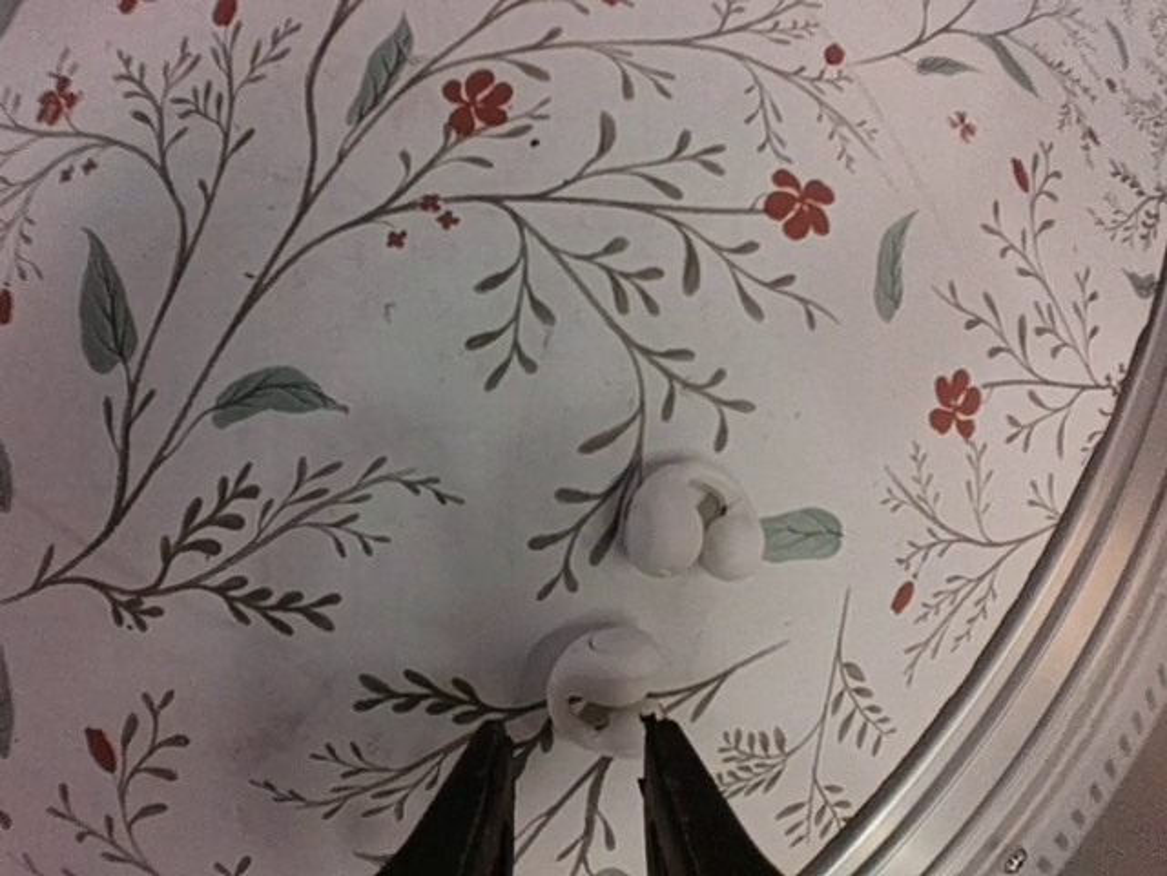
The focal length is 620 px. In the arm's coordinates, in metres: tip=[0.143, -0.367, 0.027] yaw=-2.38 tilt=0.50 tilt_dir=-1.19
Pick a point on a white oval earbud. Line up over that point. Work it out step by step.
White oval earbud: at (690, 515)
Spot straight below the gripper: (559, 697)
Gap right in the image ~ 0.022 m
Gap up in the image ~ 0.037 m
Image right, in the arm's axes = (cos(yaw), sin(yaw)) = (cos(-2.38), sin(-2.38)) = (-0.724, -0.690)
Image up, in the arm's axes = (-sin(yaw), cos(yaw)) = (0.690, -0.724)
Move = gap right * image right + gap up * image up = 0.022 * (-0.724, -0.690) + 0.037 * (0.690, -0.724) = (0.010, -0.042) m
Goal = tip + move = (0.143, -0.367) + (0.010, -0.042) = (0.153, -0.409) m
Length of the move = sqrt(0.010**2 + (-0.042)**2) = 0.043 m
Lined up to begin with (within 0.02 m)? 0.043 >= 0.02, so no
